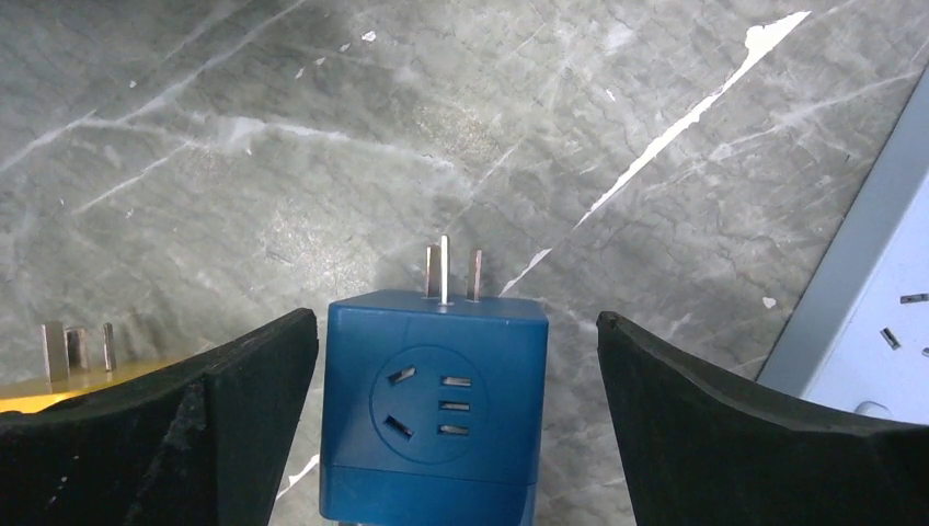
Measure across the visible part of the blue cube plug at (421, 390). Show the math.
True span ~ 5.7 cm
Opposite edges: (324, 385), (543, 398)
Apparent span = sqrt((543 - 324)**2 + (398 - 385)**2) = 219 px
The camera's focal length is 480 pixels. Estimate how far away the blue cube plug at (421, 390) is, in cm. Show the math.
Depth = focal length * true span / apparent span = 480 * 5.7 / 219 = 12.5 cm
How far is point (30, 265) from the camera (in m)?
0.198
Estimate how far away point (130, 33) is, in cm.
17.9
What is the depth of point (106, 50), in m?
0.180
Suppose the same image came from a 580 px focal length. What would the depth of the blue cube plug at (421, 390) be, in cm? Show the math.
Depth = focal length * true span / apparent span = 580 * 5.7 / 219 = 15.1 cm
